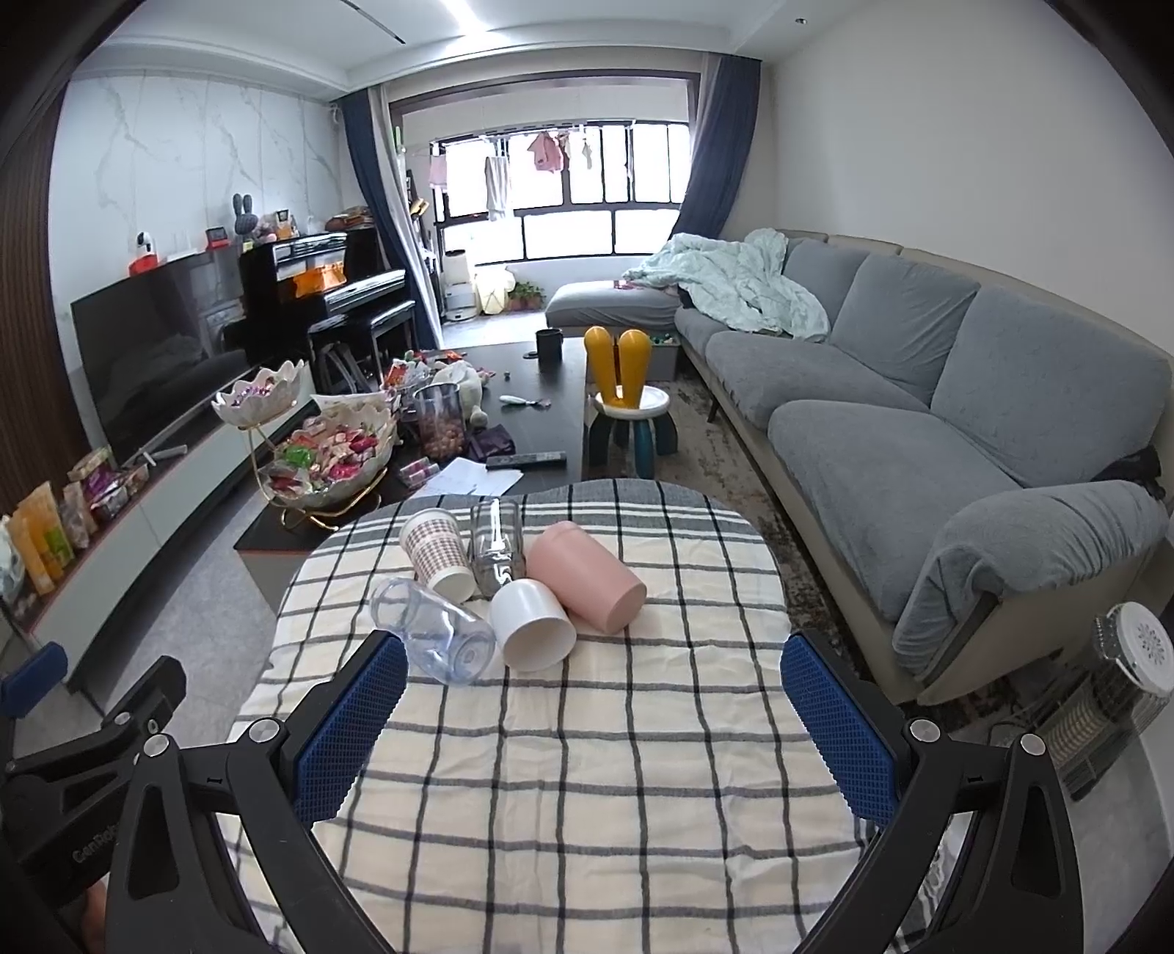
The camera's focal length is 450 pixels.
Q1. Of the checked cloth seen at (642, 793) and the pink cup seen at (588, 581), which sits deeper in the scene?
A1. The pink cup

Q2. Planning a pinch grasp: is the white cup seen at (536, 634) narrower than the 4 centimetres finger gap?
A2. No

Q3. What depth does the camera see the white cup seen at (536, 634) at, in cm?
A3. 36.8 centimetres

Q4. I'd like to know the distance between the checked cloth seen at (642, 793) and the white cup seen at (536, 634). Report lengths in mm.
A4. 159 millimetres

